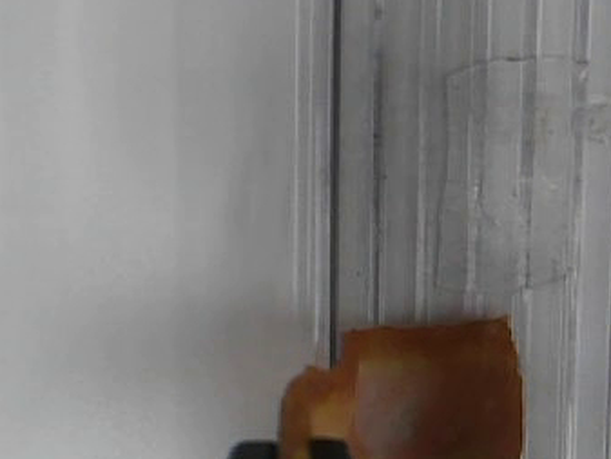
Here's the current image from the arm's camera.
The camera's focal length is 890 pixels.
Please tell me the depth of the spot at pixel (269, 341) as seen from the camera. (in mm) Depth: 197 mm.
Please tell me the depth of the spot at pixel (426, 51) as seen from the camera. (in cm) Close to 19.7 cm.
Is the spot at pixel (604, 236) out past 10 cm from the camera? Yep.
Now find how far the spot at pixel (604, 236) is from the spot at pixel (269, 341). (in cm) Looks like 7.8 cm.
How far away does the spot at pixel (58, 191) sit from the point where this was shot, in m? Roughly 0.192 m.
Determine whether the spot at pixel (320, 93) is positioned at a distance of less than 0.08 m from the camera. Nope.
